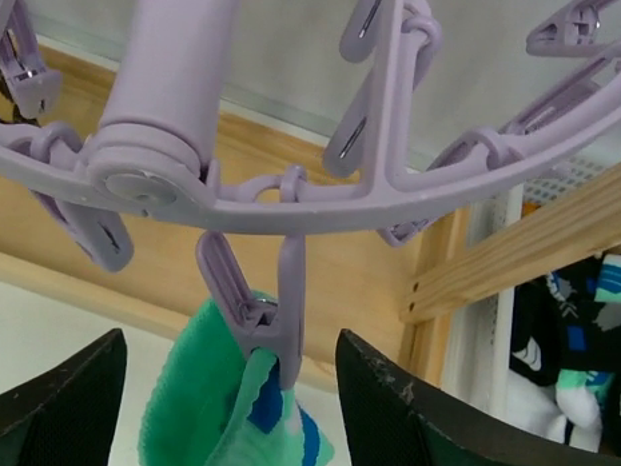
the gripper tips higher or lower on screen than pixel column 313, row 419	higher
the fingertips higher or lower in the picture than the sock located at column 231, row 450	higher
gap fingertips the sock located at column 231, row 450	5.4 centimeters
